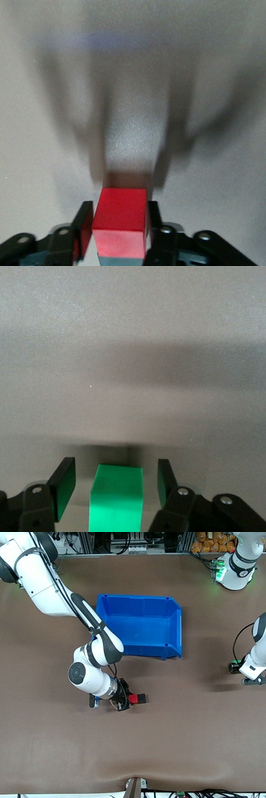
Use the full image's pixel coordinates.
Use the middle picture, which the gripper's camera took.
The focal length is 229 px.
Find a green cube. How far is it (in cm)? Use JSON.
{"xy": [115, 497], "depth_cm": 14.0}
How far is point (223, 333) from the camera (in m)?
0.15
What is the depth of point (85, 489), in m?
0.18
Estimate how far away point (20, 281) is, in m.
0.15
